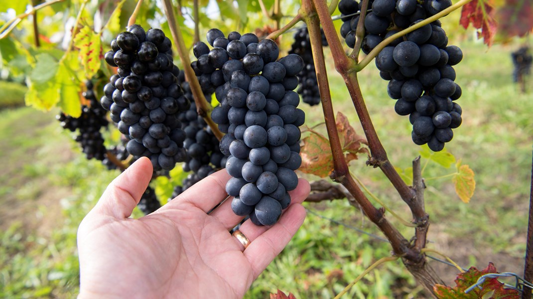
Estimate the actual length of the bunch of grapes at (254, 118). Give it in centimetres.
Approx. 13.2 cm
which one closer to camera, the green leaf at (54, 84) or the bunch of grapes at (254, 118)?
The bunch of grapes
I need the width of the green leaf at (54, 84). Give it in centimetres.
Approx. 6.1 cm
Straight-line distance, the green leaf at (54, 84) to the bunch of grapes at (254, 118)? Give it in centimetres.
Approx. 23.9 cm
